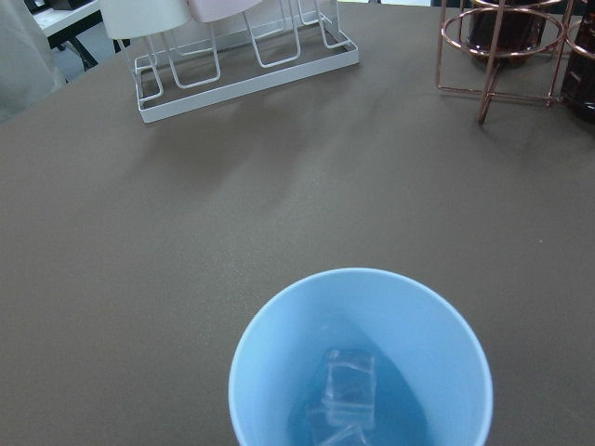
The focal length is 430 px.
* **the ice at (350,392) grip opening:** 2.0 cm
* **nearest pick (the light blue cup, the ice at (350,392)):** the light blue cup
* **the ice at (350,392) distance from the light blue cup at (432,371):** 4.0 cm
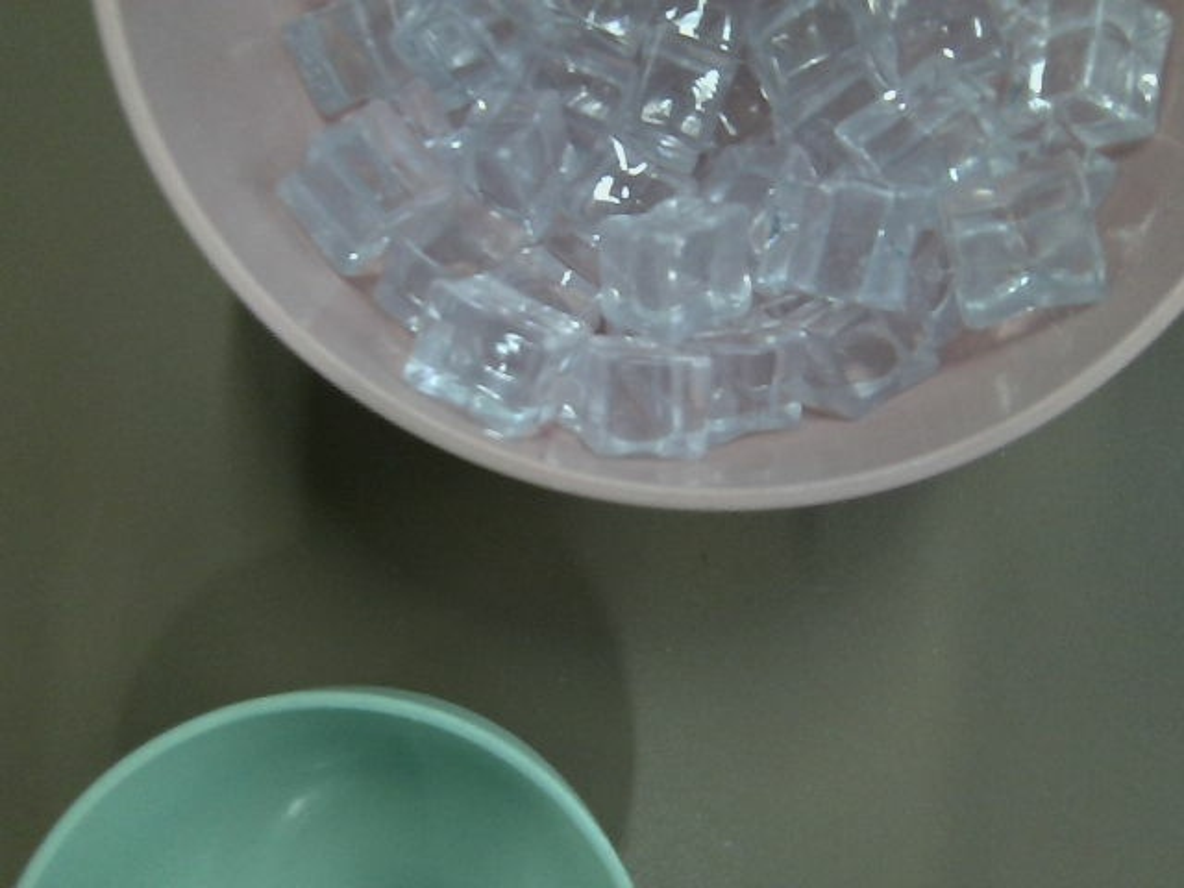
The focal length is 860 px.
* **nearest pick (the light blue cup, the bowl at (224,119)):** the bowl
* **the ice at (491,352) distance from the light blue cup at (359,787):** 13.9 cm
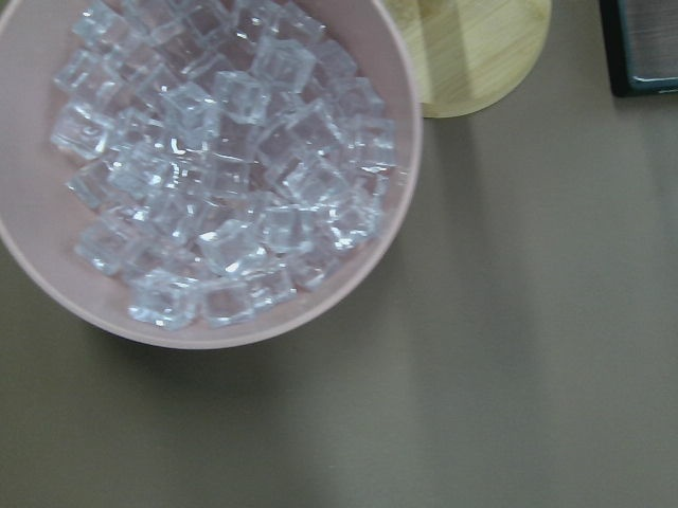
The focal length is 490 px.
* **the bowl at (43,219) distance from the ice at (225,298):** 9.6 cm
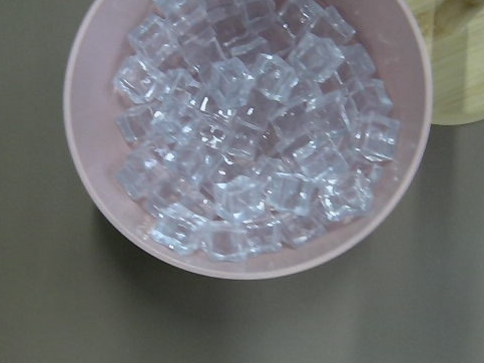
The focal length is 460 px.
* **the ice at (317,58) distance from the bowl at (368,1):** 4.3 cm
